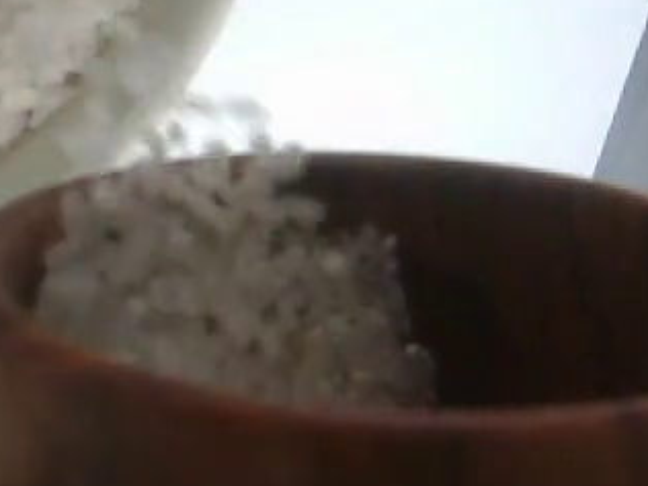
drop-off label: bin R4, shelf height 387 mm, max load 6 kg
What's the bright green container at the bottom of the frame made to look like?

The container at the bottom is brown, not bright green, and it looks like wood.

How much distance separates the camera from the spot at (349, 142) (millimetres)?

289 millimeters

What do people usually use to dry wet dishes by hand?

A dish towel

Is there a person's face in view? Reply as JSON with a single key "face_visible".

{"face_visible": false}

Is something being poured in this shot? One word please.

Yes

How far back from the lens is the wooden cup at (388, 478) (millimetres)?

61 millimeters

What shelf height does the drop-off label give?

387 mm

